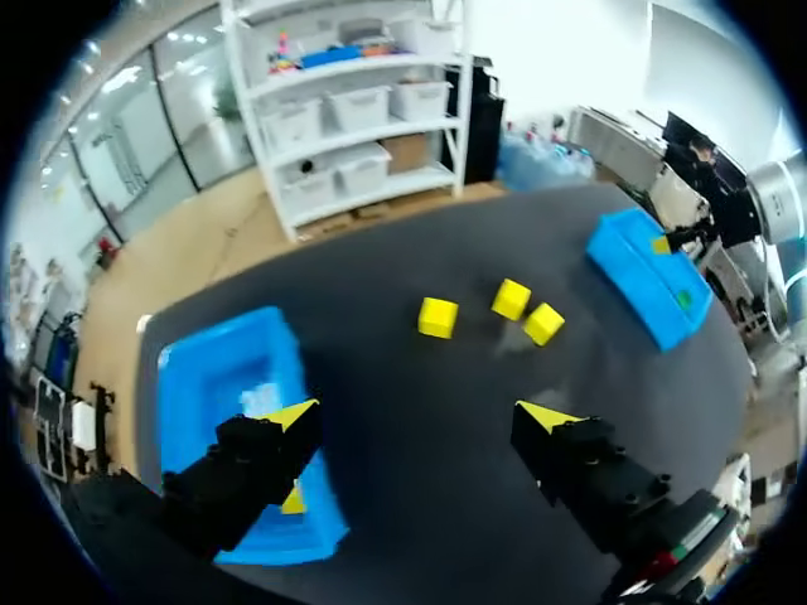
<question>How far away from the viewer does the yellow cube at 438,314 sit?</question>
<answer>27.7 cm</answer>
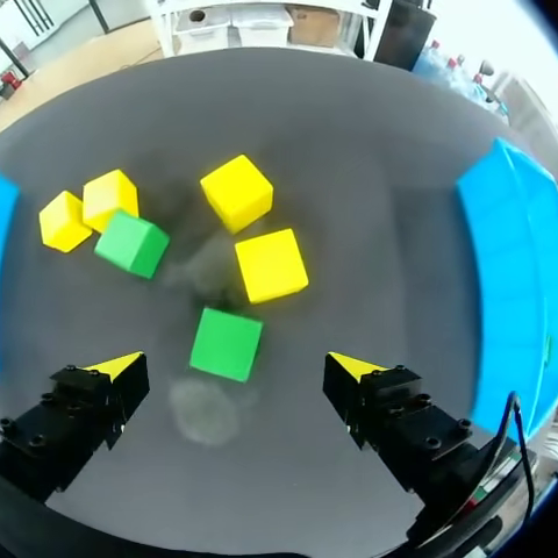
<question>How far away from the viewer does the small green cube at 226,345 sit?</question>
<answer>10.9 cm</answer>
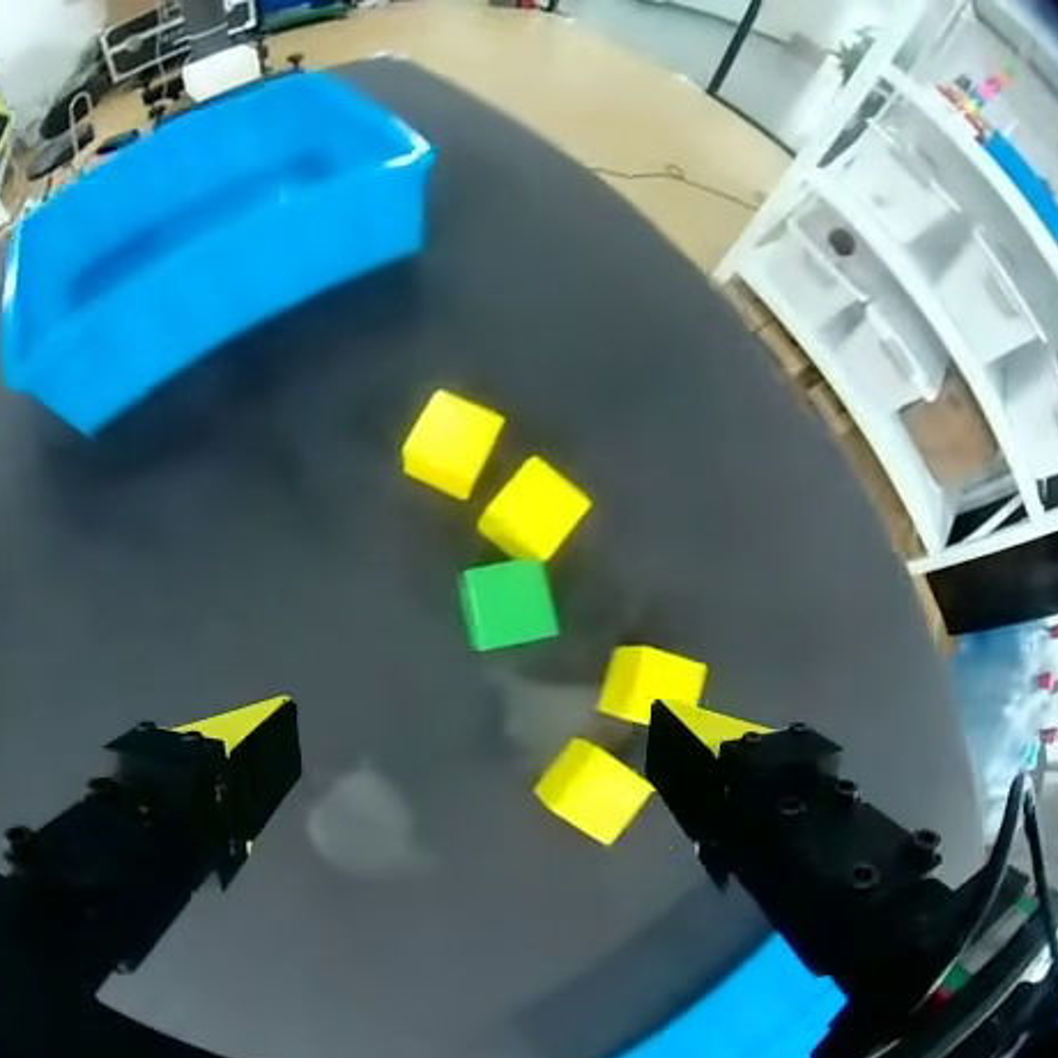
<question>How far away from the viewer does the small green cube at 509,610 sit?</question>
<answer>17.3 cm</answer>
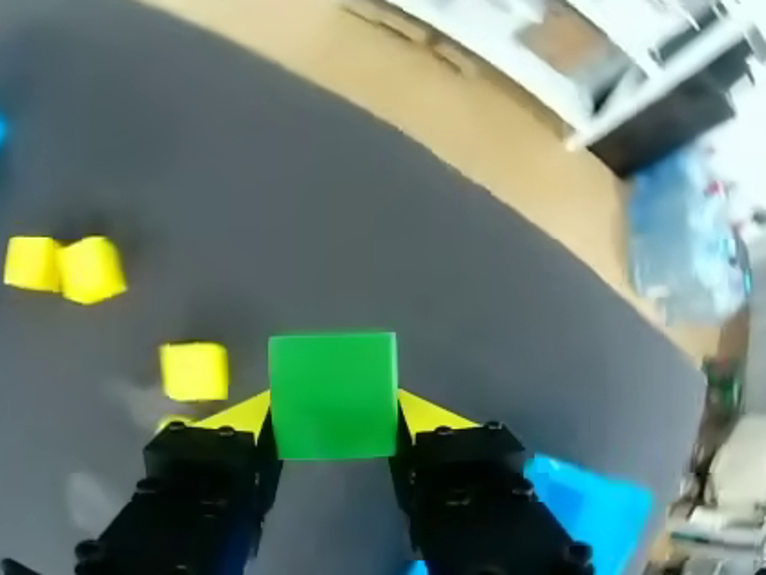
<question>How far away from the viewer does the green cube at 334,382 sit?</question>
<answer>11.8 cm</answer>
